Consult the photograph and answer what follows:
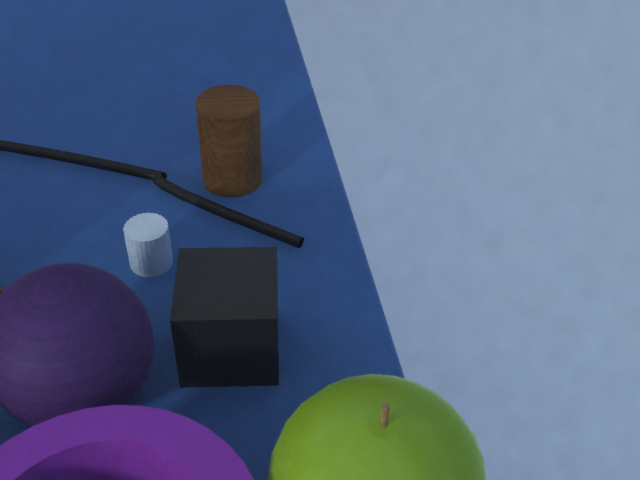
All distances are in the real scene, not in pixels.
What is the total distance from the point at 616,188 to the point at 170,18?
1554mm

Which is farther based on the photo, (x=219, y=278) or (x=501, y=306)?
(x=501, y=306)

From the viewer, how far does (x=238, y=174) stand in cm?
44.2

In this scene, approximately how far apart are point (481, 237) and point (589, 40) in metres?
1.008

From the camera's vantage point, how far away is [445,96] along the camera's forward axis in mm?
2217

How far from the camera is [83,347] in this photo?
0.297 meters

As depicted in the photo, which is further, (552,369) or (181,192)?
(552,369)

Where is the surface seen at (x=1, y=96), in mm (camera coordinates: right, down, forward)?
(-203, -91, 523)

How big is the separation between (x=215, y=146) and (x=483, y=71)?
200.4cm

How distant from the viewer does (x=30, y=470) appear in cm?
27.1

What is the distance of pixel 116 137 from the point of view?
19.36 inches

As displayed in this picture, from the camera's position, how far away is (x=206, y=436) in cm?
28.0

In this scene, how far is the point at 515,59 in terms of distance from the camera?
2.373 m

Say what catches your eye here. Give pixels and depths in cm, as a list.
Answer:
- cylinder [230,140]: 42.6 cm
- cube [226,317]: 32.8 cm

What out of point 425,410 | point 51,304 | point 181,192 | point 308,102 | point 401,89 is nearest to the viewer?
point 425,410

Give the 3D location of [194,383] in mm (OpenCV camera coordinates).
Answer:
(-54, 62, 353)

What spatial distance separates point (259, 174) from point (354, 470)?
0.234 metres

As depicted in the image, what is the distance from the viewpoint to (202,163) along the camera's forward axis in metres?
0.448
